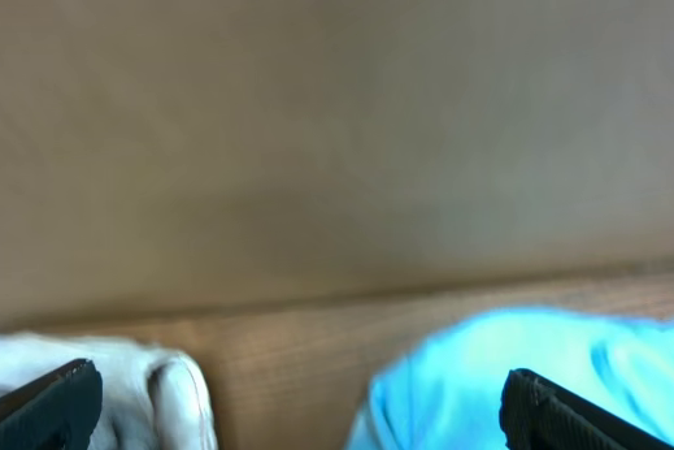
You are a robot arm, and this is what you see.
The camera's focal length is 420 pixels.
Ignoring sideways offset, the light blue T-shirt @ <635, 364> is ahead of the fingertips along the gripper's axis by 3.6 in.
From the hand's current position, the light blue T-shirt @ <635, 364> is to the right.
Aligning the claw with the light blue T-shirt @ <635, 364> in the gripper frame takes 6.7 in right and 3.2 in down.
